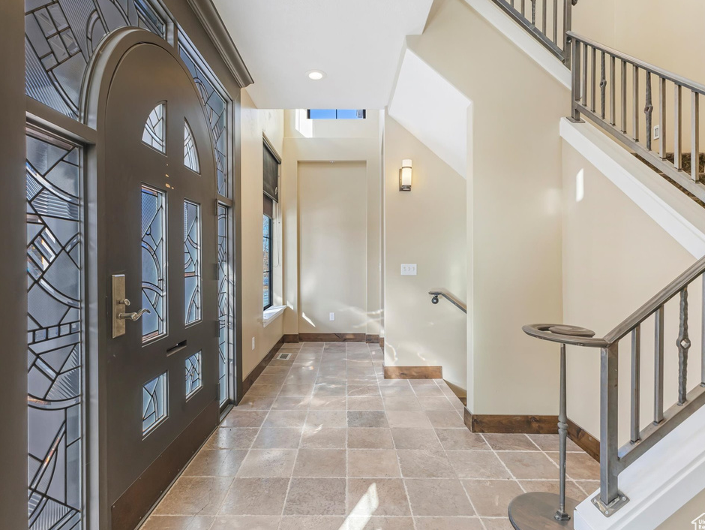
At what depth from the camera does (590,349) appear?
228 centimetres

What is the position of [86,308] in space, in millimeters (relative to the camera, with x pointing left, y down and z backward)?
(986, 159, -1319)

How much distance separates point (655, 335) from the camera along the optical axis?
1270 mm

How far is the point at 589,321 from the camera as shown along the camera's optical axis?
7.50ft

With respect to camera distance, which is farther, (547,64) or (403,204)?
(403,204)

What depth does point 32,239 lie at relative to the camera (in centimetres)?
111

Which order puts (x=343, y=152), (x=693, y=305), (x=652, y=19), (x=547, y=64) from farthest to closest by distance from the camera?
(x=343, y=152) → (x=652, y=19) → (x=547, y=64) → (x=693, y=305)

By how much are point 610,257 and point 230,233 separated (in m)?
2.59

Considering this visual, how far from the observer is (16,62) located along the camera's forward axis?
0.96m

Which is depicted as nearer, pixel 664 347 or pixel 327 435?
pixel 664 347

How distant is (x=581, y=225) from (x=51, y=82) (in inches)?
108

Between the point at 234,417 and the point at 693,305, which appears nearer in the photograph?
the point at 693,305

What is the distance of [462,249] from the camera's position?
3838 mm

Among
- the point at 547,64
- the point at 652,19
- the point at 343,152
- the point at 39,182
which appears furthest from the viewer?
the point at 343,152

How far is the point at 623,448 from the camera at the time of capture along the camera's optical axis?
1.32m

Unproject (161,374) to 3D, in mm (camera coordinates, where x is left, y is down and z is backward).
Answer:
(977, 561, -1841)

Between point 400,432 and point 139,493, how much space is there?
5.29ft

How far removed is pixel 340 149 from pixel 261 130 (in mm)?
1666

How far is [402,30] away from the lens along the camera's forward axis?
2.46m

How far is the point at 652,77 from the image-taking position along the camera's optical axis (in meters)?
3.24

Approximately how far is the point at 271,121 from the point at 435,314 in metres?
3.10

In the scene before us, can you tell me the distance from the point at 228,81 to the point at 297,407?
267cm

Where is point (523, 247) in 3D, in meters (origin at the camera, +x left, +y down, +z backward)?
(-1.18, -0.12, -2.55)
